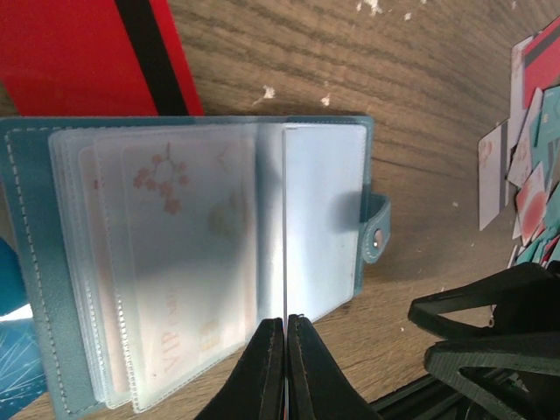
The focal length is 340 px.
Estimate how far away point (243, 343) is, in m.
0.150
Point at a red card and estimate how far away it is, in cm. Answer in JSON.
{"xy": [100, 57], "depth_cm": 10.5}
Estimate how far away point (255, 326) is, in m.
0.154
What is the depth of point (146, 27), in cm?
11.1
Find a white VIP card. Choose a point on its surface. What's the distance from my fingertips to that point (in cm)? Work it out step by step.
Where the fingertips would meet: at (285, 338), depth ≈ 9.5 cm
White VIP card: at (521, 164), depth ≈ 32.3 cm
Ahead = object depth − fingertip depth = 32.3 − 9.5 = 22.8 cm
Right of the fingertips ≈ 22.6 cm
Down from the fingertips ≈ -8.1 cm
Straight-line distance = √(ahead² + right² + down²) = √(22.8² + 22.6² + (-8.1)²) = 33.1 cm
